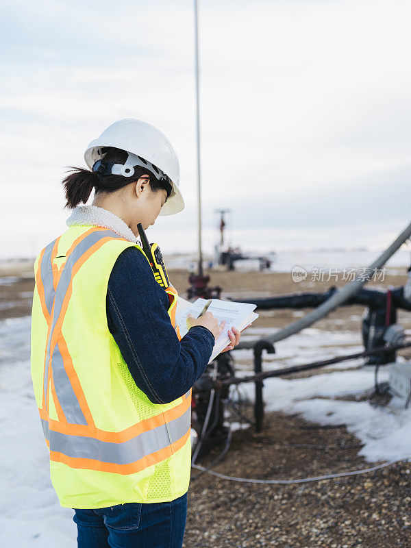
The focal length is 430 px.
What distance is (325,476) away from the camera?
3338mm

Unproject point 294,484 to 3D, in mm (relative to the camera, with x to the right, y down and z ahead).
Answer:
(697, 1643, 3375)

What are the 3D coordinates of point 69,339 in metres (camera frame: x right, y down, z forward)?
(-0.39, 0.19, 1.25)

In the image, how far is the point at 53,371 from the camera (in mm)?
1306

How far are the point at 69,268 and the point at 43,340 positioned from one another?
1.08ft

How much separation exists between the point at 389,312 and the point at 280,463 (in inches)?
125

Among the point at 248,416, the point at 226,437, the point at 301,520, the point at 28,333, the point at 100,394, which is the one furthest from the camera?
the point at 28,333

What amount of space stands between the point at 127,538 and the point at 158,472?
0.22m

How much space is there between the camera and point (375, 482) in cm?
312

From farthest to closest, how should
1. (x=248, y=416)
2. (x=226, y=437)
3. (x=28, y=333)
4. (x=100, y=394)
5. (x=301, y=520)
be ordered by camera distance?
(x=28, y=333) → (x=248, y=416) → (x=226, y=437) → (x=301, y=520) → (x=100, y=394)

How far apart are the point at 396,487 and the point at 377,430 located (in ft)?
3.45

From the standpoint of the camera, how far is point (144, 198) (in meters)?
1.43

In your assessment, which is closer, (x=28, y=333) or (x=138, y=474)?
(x=138, y=474)

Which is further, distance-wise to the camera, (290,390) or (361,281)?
(290,390)

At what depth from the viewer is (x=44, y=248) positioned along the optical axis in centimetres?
146

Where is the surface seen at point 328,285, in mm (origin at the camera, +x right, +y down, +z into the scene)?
(6379, 622, 22453)

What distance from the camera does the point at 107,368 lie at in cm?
124

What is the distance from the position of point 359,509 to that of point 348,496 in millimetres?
179

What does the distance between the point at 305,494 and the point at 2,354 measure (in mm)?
7628

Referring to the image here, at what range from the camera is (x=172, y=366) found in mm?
1229

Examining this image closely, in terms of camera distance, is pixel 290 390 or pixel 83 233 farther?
pixel 290 390

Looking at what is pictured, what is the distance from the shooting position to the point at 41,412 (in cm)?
147

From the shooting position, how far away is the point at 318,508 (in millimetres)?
2982
